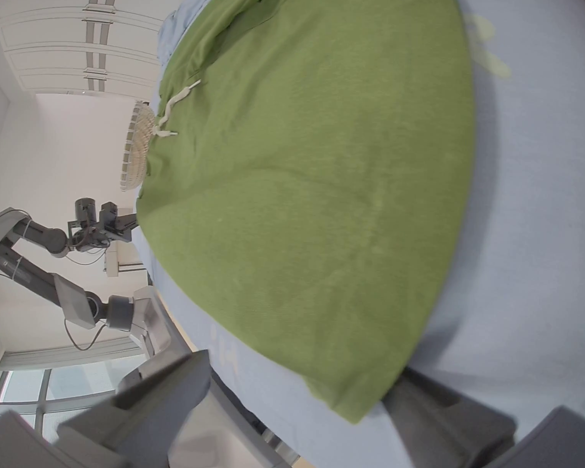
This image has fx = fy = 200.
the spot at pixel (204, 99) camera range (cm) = 18.5
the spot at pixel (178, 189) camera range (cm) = 21.6
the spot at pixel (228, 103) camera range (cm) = 14.3
